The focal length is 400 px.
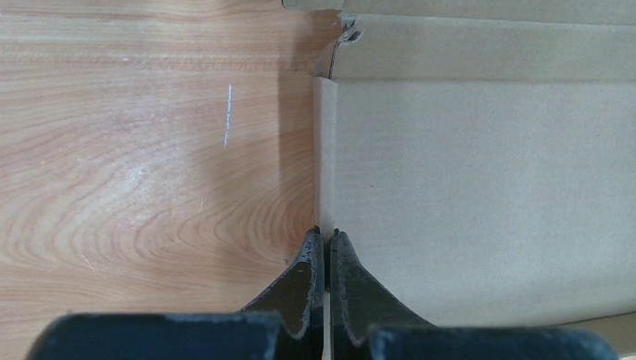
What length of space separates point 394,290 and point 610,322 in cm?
13.4

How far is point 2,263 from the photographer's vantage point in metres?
0.15

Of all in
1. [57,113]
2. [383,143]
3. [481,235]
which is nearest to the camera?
[57,113]

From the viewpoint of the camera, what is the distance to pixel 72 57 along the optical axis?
138 mm

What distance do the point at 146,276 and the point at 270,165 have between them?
6.5 cm

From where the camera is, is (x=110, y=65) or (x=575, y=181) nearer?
(x=110, y=65)

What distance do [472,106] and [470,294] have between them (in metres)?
0.09

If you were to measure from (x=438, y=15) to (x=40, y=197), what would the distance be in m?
0.16

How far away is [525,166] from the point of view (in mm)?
184

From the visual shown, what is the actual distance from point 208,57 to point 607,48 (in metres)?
0.17

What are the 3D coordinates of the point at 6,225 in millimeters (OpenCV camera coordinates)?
(-110, 16, 144)

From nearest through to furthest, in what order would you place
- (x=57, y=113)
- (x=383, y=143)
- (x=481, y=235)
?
(x=57, y=113) < (x=383, y=143) < (x=481, y=235)

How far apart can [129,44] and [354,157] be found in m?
0.09

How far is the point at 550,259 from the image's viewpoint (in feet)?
0.65

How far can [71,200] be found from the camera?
147 millimetres

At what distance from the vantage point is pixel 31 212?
145mm

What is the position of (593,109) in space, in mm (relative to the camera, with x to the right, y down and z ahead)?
(132, -34, 187)

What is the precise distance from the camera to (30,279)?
0.490 feet

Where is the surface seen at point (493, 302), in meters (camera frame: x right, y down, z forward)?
(0.088, 0.061, 0.196)

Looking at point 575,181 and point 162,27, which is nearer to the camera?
point 162,27

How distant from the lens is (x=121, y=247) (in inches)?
6.06

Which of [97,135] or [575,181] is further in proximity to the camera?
[575,181]

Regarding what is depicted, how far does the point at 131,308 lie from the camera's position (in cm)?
16.0
